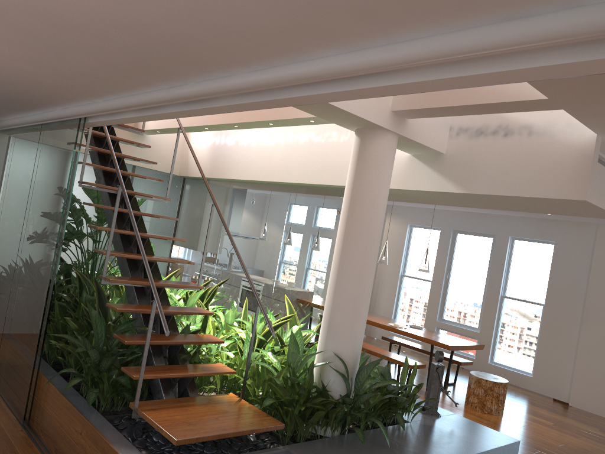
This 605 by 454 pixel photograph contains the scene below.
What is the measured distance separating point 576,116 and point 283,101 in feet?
6.34

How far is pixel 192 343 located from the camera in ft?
12.1

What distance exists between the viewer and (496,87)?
3.16m

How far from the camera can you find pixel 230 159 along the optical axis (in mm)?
6518

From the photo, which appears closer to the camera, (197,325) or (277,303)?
(197,325)

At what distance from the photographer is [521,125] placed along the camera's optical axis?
3.82 meters

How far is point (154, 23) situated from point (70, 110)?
2199 millimetres

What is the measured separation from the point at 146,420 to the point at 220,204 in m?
4.03

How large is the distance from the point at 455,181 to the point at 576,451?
3.46 m

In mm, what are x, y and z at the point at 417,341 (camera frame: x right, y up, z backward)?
(2125, -2114, -9688)

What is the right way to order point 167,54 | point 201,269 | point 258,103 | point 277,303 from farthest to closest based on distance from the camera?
1. point 277,303
2. point 201,269
3. point 258,103
4. point 167,54

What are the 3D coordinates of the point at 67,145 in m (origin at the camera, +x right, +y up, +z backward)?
(-1.78, 0.61, -3.96)

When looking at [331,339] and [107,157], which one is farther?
[107,157]

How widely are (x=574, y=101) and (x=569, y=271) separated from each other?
580 cm

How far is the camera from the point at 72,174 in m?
3.89

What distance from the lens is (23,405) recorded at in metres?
3.86

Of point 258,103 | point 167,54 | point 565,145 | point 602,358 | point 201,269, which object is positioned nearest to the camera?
point 167,54

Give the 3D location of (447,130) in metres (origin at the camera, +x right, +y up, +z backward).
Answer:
(1.17, 0.78, -4.24)

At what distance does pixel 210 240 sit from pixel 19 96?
3414 mm

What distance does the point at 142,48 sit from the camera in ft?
7.00

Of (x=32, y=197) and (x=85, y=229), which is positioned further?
(x=85, y=229)

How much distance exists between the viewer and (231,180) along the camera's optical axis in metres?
6.67

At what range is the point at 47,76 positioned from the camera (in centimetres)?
295
